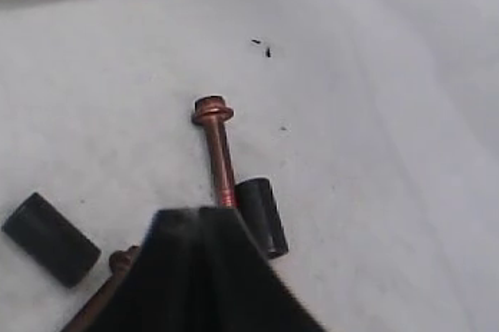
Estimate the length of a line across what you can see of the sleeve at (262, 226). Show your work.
Real span ≈ 3.6 cm
Edge pixels: (248, 179), (272, 258)
Span in the image = √((272 - 248)² + (258 - 179)²) = 83 px
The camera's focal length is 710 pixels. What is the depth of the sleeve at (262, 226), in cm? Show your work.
Depth = focal length · real span / span in the image = 710 · 3.6 / 83 = 30.8 cm
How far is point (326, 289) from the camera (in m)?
0.333
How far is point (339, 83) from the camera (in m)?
0.417
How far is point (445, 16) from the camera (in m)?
0.527
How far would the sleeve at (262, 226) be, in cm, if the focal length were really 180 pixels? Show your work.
Depth = focal length · real span / span in the image = 180 · 3.6 / 83 = 7.8 cm
